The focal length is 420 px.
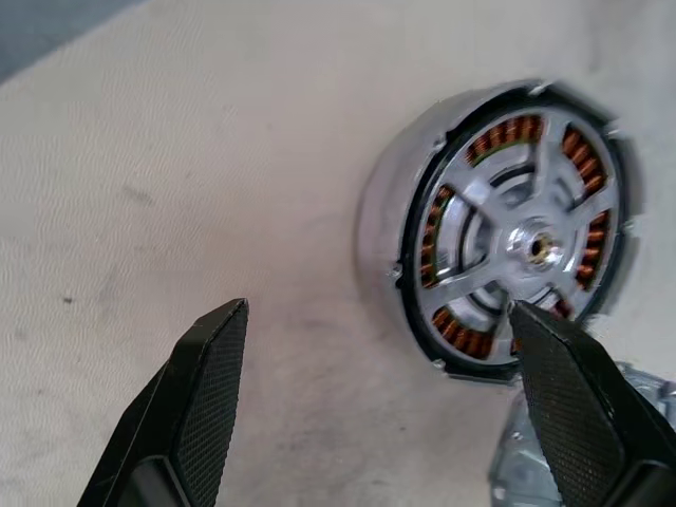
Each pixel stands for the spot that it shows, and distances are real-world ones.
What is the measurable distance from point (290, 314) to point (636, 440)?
77 millimetres

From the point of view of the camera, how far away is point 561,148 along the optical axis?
0.122 metres

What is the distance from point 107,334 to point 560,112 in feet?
0.443

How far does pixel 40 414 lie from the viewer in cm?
9.5

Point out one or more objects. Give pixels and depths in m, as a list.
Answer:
- spoked rotor (529,237): 0.123 m

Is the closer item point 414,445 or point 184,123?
point 184,123

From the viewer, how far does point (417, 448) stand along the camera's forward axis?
0.445 ft

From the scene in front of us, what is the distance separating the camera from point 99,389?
0.323 ft

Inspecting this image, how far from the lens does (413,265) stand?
0.112 meters

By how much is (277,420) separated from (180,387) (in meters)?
0.052

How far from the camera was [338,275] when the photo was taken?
4.54 inches

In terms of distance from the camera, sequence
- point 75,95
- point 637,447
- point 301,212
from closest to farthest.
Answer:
point 637,447 < point 75,95 < point 301,212

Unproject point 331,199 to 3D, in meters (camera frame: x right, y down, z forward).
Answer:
(0.000, -0.014, 0.111)

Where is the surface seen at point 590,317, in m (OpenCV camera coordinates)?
(0.092, 0.023, 0.146)

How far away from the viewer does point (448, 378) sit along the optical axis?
134 mm

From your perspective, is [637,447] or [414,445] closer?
[637,447]

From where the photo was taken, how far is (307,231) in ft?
0.363

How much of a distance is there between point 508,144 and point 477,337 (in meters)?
0.057
